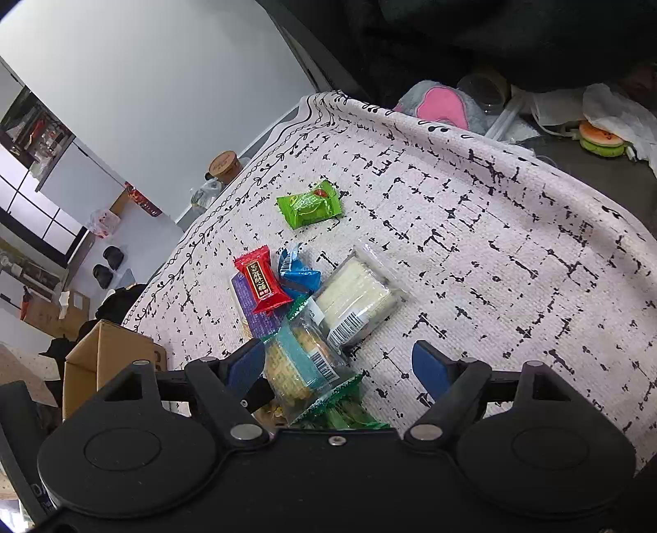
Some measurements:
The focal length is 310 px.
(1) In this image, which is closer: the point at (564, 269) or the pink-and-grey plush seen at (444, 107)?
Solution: The point at (564, 269).
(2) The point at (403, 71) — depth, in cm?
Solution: 28.1 cm.
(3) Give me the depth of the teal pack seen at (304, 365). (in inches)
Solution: 7.6 in.
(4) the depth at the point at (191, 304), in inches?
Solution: 13.4 in.
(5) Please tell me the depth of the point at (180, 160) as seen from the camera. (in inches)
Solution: 45.1 in.
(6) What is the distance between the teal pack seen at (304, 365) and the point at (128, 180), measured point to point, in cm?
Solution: 130.1 cm.
